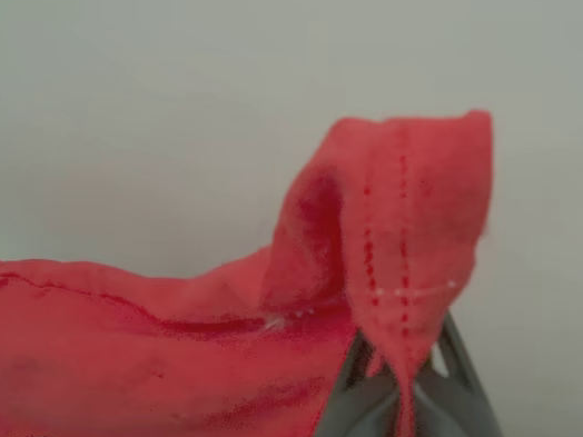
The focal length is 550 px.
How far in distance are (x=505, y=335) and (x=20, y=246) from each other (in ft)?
1.114

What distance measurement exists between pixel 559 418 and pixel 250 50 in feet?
0.948

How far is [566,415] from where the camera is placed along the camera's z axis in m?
0.319

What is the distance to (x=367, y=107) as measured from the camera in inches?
10.25

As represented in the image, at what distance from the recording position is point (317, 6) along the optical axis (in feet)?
0.804

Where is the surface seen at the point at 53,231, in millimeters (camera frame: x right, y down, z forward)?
(-156, 10, 399)

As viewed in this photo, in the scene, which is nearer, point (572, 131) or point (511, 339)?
point (572, 131)

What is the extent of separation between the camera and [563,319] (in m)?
0.281

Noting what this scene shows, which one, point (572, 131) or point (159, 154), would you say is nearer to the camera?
point (572, 131)

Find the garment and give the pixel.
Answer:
(56, 367)

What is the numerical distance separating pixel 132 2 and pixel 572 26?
19.7cm

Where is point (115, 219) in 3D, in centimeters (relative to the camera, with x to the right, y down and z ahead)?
(-10.8, 0.2, 36.8)

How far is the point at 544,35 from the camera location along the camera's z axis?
0.213 meters

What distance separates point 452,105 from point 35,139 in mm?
246

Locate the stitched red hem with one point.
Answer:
(401,202)

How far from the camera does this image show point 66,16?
29.8 cm

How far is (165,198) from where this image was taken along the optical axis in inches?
13.44

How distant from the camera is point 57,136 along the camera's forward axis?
0.347 m
